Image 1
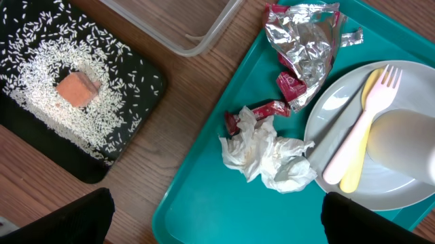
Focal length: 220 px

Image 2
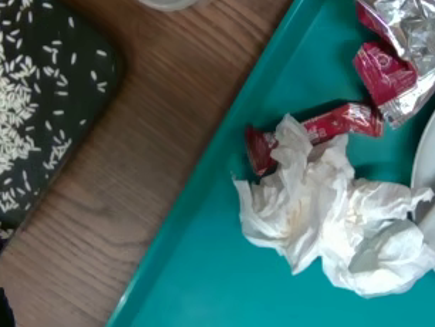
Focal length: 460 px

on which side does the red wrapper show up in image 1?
right
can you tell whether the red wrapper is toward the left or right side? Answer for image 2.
right
